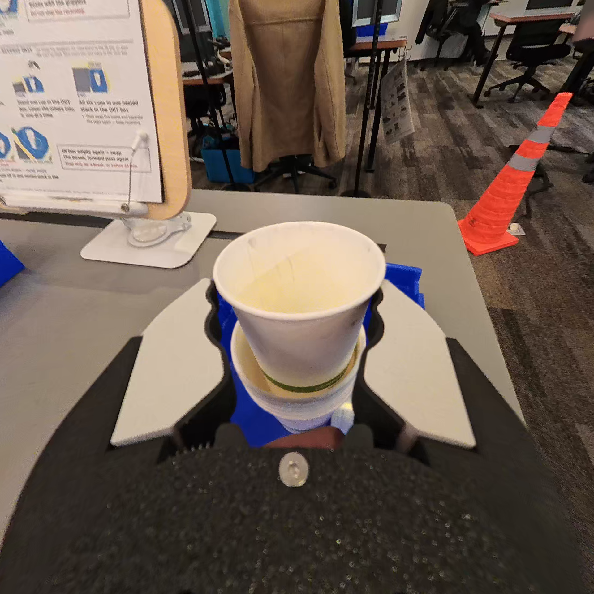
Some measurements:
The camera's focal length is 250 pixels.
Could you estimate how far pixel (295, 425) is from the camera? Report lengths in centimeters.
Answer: 20.0 cm
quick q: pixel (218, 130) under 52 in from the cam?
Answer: no
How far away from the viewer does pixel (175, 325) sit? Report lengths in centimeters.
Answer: 9.1 cm
